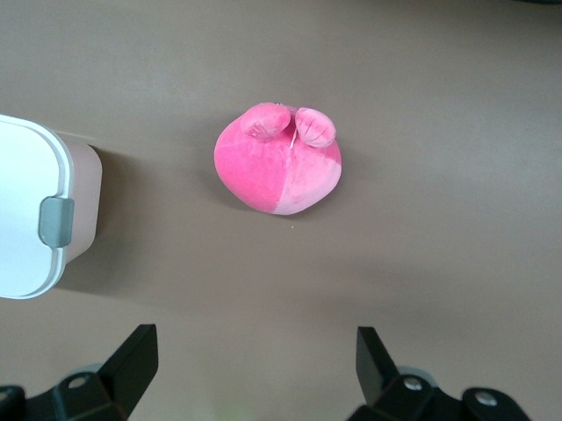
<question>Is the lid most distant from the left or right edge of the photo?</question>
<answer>right</answer>
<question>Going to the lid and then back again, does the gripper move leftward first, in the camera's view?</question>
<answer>yes</answer>
